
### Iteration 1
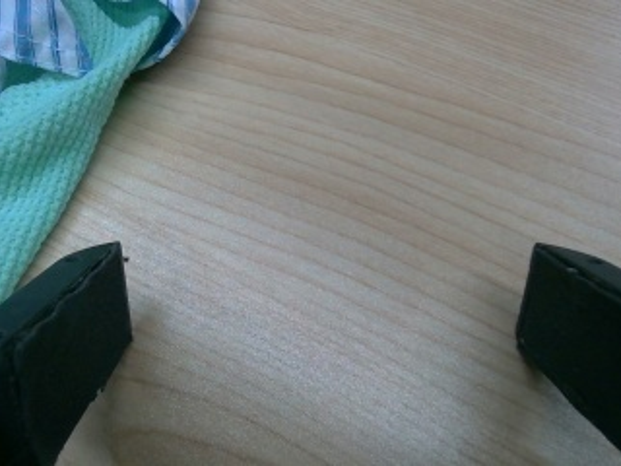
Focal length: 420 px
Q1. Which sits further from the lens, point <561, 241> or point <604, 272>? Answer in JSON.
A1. {"value": "point <561, 241>"}

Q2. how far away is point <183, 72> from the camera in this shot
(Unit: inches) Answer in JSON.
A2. {"value_in": 5}

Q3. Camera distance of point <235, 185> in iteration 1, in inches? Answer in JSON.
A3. {"value_in": 5}


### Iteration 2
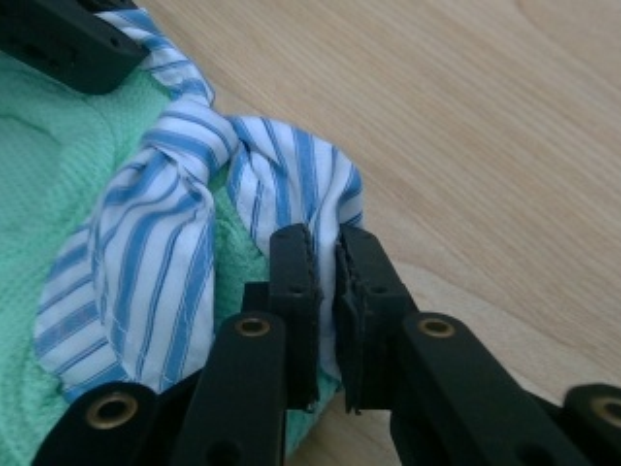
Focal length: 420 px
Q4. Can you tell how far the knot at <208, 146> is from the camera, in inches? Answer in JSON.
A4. {"value_in": 4}

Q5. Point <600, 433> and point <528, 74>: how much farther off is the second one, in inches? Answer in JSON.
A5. {"value_in": 4}


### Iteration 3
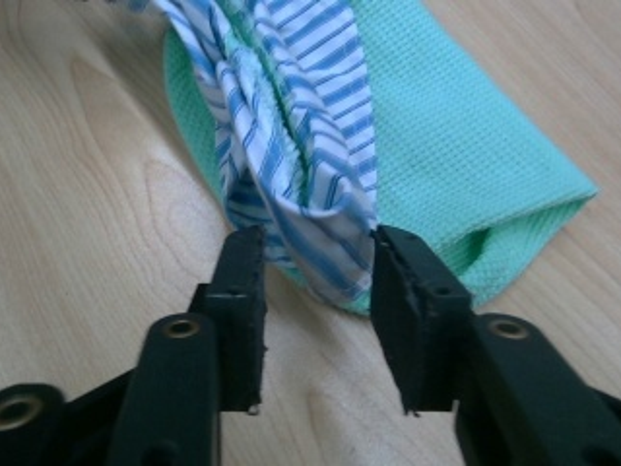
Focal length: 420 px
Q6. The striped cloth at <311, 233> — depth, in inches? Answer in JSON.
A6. {"value_in": 4}

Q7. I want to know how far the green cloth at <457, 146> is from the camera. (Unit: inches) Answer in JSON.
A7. {"value_in": 6}

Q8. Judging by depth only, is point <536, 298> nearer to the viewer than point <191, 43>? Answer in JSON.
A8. {"value": false}

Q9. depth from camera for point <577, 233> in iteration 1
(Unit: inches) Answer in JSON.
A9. {"value_in": 4}

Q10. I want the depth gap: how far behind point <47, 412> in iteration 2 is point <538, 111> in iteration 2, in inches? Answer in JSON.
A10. {"value_in": 2}

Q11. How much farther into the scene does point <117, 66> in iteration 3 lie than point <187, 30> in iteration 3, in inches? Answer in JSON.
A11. {"value_in": 2}

